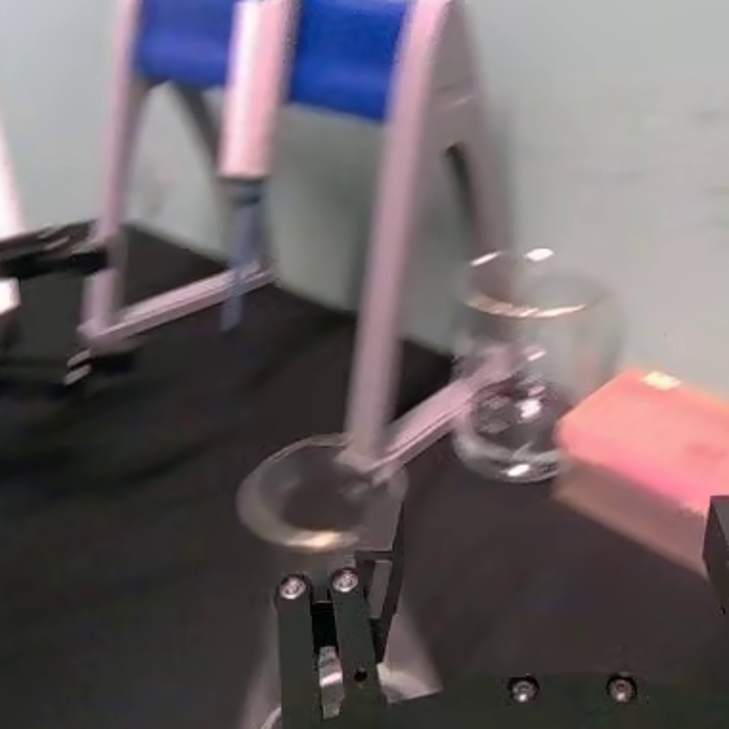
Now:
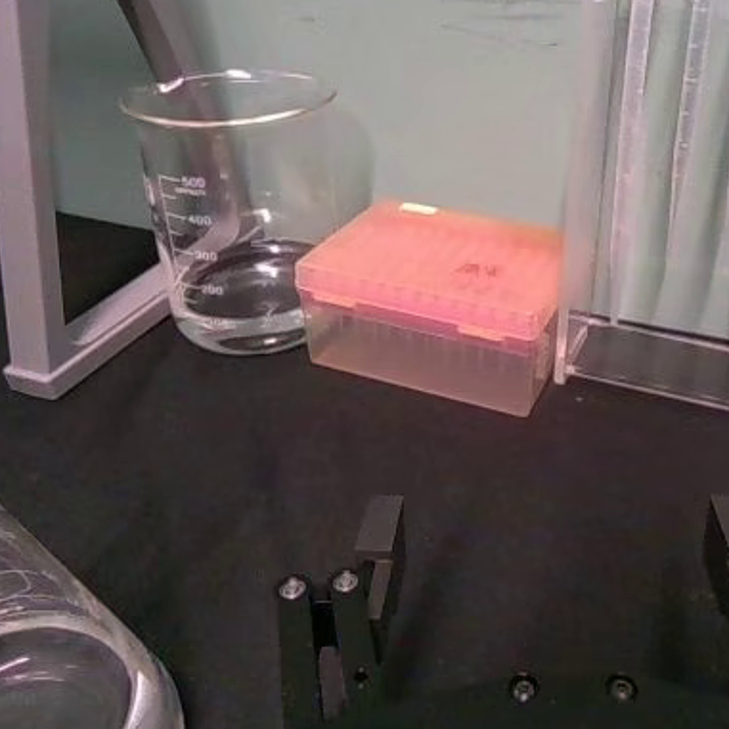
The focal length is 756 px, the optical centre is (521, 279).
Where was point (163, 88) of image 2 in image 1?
[480, 261]
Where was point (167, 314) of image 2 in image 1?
[451, 430]
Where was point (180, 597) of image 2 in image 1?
[453, 670]
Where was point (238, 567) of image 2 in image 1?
[493, 657]
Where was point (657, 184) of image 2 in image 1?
out of view
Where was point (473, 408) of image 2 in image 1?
[684, 565]
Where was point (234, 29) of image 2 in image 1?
[536, 215]
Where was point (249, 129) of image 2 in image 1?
[546, 315]
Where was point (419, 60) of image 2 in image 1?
[680, 263]
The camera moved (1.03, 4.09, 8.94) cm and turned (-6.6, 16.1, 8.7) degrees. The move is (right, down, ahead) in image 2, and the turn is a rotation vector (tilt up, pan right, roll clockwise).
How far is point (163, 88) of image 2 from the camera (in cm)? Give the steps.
In image 1: (480, 261)
Lens distortion: small
With the camera's turn undone = (480, 261) rotated by (6.6, -16.1, -8.7) degrees = (247, 193)
Disparity in y = 193 − 88 = 105 px
Pixels from centre = 193 − 279 = -86 px
Depth = (focal length × move down − pixels from centre × move ahead) / disparity = (756 × 4.09 − (-86) × 8.94) / 105 = (3092.04 − (-768.84)) / 105 = 3860.88 / 105 = 36.8 cm
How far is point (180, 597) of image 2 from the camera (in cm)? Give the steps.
In image 1: (453, 670)
Lens distortion: small
With the camera's turn undone = (453, 670) rotated by (6.6, -16.1, -8.7) degrees = (293, 605)
Disparity in x = 293 − 180 = 113 px
Pixels from centre = 293 − 521 = -228 px
Depth = (focal length × move right − pixels from centre × move ahead) / disparity = (756 × 1.03 − (-228) × 8.94) / 113 = (778.68 − (-2038.32)) / 113 = 2817 / 113 = 24.9 cm
